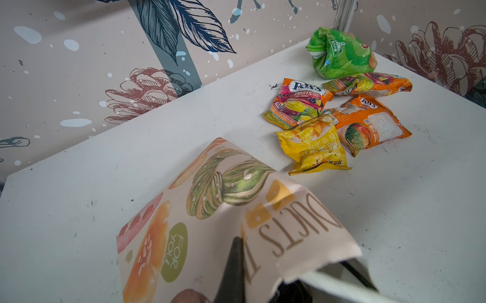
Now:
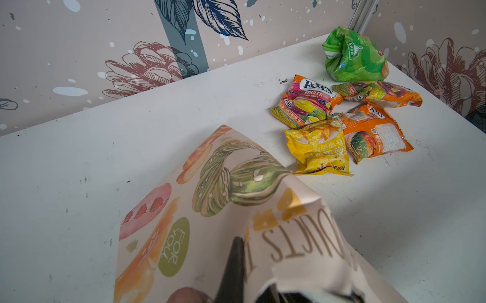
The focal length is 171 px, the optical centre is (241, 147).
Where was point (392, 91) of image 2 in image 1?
[380, 79]
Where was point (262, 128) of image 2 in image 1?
[256, 133]
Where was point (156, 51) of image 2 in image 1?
[151, 75]
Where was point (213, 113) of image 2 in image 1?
[208, 125]
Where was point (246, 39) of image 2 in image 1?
[234, 52]
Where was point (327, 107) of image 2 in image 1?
[318, 105]
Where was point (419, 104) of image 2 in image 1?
[410, 89]
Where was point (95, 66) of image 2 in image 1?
[95, 97]
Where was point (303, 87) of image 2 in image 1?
[293, 89]
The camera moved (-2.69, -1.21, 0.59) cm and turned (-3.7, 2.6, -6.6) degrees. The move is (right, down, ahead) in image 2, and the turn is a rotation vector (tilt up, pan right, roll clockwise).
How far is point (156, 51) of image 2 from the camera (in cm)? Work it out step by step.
Same point in image 1: (151, 75)
Lens distortion: small, but non-square pixels can throw off triangulation
Estimated depth ≈ 45.9 cm
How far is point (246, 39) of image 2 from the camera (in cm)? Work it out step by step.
Same point in image 1: (234, 52)
Lens distortion: small, but non-square pixels can throw off triangulation
Estimated depth ≈ 53.2 cm
